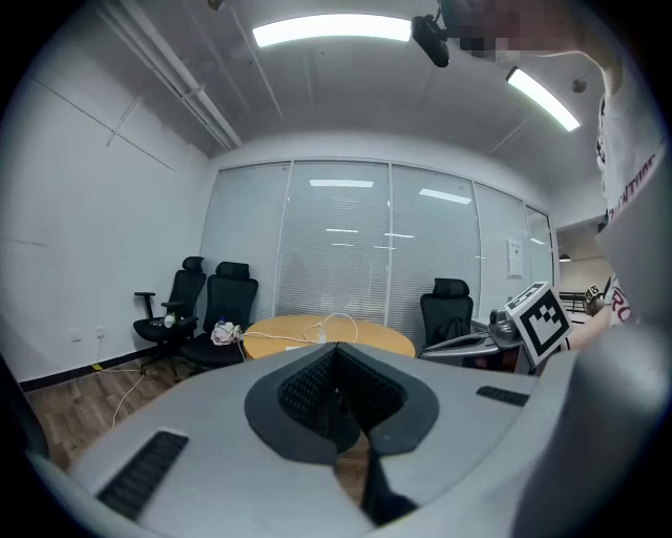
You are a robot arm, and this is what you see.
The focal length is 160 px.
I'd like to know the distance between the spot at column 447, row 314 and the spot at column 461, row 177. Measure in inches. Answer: ~61.3 inches.
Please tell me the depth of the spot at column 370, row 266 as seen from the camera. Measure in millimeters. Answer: ~1416 millimeters.
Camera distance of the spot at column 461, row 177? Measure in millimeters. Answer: ~1394 millimeters.
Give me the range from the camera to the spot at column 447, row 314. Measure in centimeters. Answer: ~109.4 centimeters.
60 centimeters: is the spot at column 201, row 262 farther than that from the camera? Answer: Yes.
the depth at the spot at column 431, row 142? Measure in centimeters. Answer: ~145.4 centimeters.
